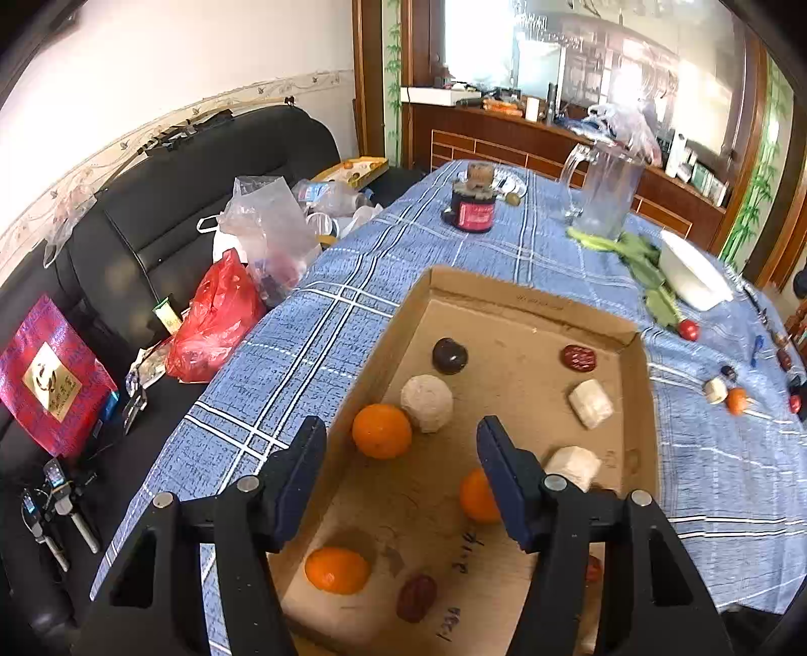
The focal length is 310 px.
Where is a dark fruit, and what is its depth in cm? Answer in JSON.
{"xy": [449, 356], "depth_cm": 22.1}
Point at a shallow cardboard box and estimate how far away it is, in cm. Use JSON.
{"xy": [396, 511], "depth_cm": 16.7}
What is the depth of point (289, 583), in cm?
13.2
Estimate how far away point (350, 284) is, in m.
0.29
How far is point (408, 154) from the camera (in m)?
1.12
